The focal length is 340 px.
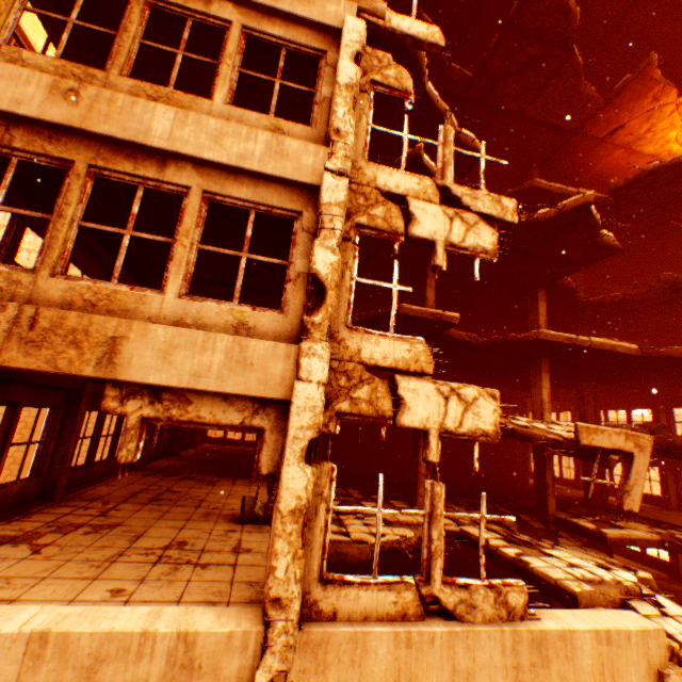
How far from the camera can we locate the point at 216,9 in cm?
527

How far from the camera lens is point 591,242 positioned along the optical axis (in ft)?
35.6

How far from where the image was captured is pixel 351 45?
5430 millimetres

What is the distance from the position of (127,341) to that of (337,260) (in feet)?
8.78

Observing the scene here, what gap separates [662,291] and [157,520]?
18.8 metres

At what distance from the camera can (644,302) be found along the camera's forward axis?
14531mm

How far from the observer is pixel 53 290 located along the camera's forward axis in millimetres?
3893

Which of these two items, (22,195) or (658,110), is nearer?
(22,195)

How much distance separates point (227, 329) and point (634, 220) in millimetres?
17490

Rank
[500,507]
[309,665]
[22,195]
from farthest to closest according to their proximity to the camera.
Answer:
[500,507], [22,195], [309,665]

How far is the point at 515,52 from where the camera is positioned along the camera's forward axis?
1124cm

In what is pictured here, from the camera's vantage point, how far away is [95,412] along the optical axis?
42.6 meters

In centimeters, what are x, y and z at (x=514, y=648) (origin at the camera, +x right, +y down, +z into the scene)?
(203, 360, 399)

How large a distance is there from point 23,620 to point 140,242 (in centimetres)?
667

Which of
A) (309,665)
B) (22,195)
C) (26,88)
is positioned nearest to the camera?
(309,665)

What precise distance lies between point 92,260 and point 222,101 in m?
5.11

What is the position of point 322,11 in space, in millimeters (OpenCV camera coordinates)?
(-304, -5380, 5562)

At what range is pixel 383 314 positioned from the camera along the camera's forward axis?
1091 centimetres

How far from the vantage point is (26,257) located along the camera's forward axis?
53.4 meters

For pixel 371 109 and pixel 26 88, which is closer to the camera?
pixel 26 88

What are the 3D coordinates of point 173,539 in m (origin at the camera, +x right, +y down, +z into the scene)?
(-2.87, 3.40, 5.84)

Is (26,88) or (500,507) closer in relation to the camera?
(26,88)

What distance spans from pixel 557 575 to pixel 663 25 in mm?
18870
